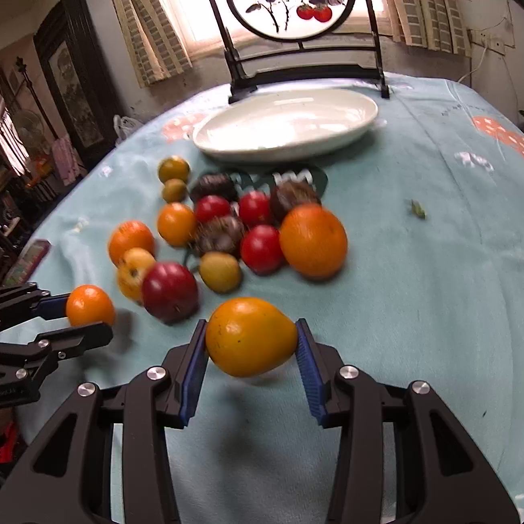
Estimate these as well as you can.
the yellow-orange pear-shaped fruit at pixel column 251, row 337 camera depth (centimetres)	10
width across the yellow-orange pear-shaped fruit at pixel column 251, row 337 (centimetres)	4
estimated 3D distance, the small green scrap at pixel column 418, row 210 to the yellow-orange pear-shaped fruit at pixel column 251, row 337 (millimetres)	165
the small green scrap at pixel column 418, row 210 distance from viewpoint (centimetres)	16
